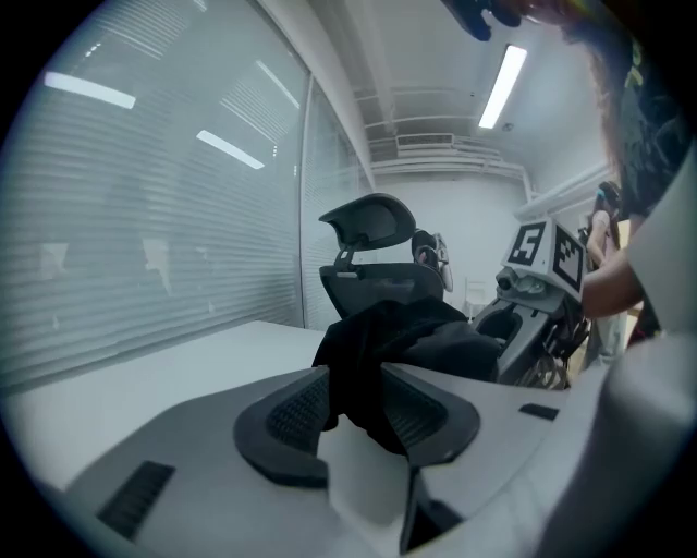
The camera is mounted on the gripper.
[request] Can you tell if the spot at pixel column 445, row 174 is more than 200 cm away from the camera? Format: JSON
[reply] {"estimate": true}
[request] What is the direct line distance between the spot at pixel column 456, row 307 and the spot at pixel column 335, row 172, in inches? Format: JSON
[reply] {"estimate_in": 114.6}
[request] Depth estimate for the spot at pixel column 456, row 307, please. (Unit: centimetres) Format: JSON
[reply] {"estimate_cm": 270.3}
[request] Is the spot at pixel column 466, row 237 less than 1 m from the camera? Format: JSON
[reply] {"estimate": false}
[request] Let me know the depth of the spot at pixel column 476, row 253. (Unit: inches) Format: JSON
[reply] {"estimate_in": 99.4}
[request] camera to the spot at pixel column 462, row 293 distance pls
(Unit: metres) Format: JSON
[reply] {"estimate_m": 2.660}
